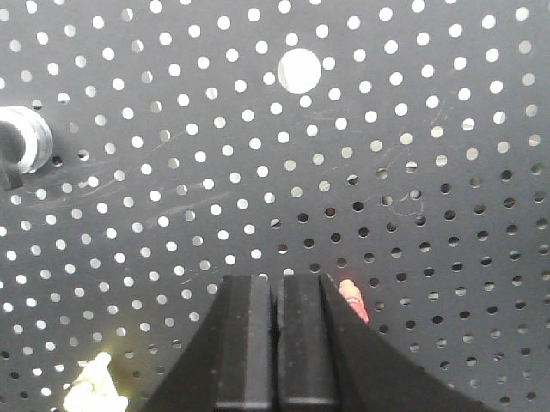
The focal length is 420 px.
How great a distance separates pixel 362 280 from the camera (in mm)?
256

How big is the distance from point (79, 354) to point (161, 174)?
0.439 ft

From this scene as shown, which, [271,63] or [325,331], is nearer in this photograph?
[325,331]

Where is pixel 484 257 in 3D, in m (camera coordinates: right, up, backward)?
(0.123, -0.038, -0.251)

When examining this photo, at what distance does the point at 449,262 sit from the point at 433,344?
54 millimetres

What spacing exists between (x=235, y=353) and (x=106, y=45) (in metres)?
0.205

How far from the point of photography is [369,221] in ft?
0.812

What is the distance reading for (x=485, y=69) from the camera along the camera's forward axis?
225 millimetres

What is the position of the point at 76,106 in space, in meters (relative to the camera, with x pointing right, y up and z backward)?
(-0.111, 0.049, -0.241)

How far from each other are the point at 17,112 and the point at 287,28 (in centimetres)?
15.6

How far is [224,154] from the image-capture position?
24.2 centimetres

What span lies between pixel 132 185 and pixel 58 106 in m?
0.060

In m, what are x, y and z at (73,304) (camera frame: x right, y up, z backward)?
(-0.126, -0.070, -0.270)

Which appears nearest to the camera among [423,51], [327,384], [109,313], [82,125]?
[327,384]

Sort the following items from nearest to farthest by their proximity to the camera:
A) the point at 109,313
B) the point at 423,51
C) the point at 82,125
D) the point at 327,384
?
1. the point at 327,384
2. the point at 423,51
3. the point at 82,125
4. the point at 109,313

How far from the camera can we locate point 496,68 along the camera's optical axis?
0.735 feet

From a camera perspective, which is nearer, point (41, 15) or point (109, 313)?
point (41, 15)

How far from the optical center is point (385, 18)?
22.1cm

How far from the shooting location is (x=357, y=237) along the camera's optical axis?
0.250 m

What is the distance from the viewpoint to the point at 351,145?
0.238 m

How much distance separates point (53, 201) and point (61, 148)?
32 millimetres

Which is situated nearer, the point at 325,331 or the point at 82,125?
the point at 325,331

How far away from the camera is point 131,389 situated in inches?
11.09
